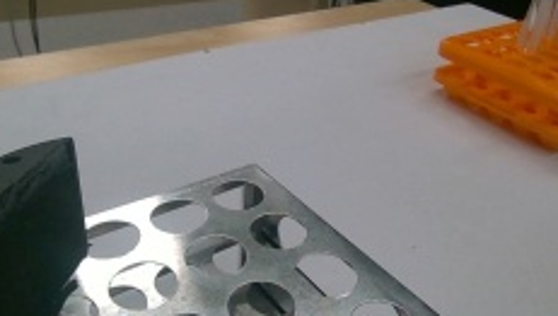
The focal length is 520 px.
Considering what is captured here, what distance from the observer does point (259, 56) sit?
0.484 metres

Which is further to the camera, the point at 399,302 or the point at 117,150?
the point at 117,150

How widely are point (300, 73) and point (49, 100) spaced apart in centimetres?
20.5

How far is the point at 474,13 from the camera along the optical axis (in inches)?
25.87

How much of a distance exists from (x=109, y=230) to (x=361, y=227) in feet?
0.513

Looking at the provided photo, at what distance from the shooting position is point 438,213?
30.8cm

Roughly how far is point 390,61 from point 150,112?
239mm

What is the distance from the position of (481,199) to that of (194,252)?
0.728 ft

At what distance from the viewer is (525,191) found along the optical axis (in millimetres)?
332

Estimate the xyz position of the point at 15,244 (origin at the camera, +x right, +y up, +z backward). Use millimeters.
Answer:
(-35, -12, -70)

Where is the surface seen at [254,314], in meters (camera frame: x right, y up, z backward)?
(-0.007, -0.046, -0.154)

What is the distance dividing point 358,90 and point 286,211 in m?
0.274

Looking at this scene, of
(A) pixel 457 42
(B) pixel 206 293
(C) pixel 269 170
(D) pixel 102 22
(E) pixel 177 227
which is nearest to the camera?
(B) pixel 206 293

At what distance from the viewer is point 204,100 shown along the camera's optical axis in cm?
40.1

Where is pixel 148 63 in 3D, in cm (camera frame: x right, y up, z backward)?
(-11.2, 8.1, -45.0)

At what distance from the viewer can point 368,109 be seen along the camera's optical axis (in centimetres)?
41.1

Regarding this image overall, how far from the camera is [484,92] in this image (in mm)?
405

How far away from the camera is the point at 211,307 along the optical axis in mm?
143

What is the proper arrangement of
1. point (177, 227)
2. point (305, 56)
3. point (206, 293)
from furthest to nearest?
1. point (305, 56)
2. point (177, 227)
3. point (206, 293)

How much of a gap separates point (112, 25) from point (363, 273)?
210.8 centimetres

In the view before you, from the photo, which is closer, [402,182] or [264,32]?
[402,182]

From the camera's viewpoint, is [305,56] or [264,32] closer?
[305,56]

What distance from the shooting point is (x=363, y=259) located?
164 mm
